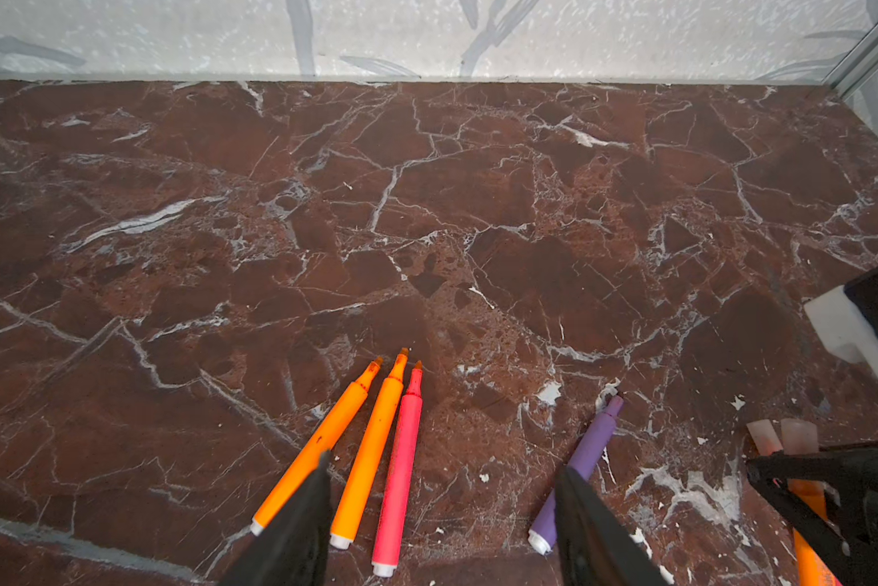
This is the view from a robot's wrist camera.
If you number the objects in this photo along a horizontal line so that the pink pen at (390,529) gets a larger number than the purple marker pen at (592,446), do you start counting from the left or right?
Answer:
Right.
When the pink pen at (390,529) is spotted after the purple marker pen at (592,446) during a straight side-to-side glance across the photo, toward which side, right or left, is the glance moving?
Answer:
Left.
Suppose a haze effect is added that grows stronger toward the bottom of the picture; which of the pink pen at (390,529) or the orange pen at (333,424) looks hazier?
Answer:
The pink pen.
